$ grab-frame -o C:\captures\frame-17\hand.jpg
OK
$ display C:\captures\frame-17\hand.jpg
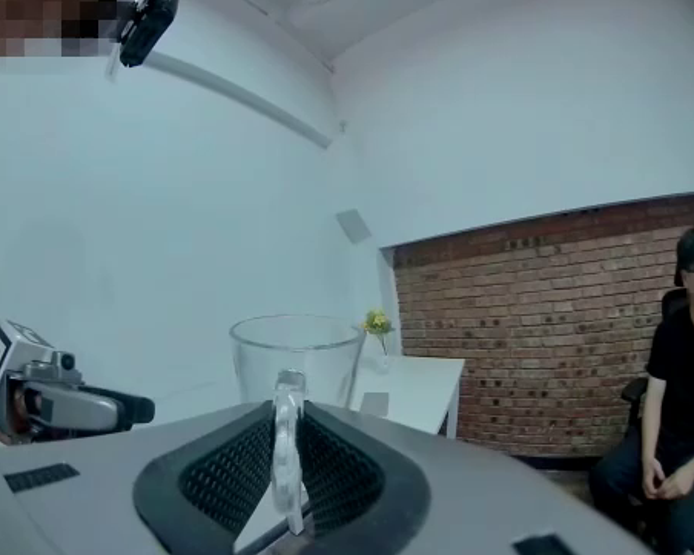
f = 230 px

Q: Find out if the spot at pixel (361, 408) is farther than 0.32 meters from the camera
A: yep
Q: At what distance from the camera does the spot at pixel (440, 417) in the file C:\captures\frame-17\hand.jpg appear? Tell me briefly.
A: 0.640 meters or so.
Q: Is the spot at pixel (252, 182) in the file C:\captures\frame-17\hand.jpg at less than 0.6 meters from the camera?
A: nope
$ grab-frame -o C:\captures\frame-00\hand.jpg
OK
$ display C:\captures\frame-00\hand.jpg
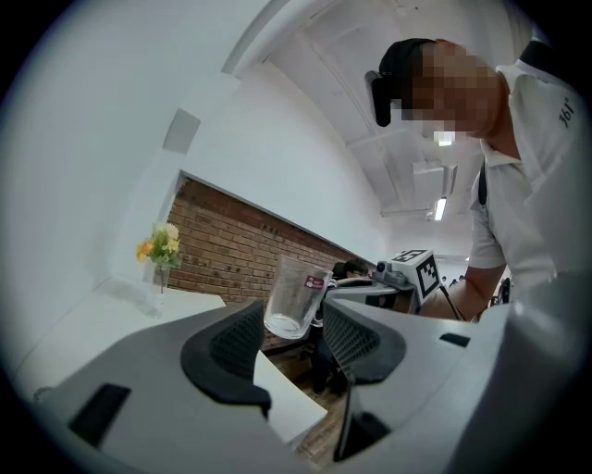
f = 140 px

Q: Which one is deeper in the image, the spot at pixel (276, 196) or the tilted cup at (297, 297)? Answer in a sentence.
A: The spot at pixel (276, 196), it's more distant.
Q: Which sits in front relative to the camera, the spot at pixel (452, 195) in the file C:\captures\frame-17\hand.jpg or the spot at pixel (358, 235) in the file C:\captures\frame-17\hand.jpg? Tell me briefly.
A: The spot at pixel (452, 195) in the file C:\captures\frame-17\hand.jpg.
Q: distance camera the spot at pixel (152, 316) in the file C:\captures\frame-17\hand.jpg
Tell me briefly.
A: Approximately 0.490 meters.
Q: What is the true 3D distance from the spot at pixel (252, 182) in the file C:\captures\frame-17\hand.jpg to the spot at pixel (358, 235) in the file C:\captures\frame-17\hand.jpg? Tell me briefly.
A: About 0.718 meters, straight-line.
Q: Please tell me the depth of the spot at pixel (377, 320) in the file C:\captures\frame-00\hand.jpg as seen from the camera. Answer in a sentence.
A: The camera is 0.060 meters from the spot at pixel (377, 320) in the file C:\captures\frame-00\hand.jpg.
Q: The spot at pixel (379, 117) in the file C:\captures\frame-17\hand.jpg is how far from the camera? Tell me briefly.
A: 1.361 meters or so.
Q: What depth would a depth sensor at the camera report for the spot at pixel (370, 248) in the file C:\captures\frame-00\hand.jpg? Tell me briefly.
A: Somewhere near 2.659 meters.
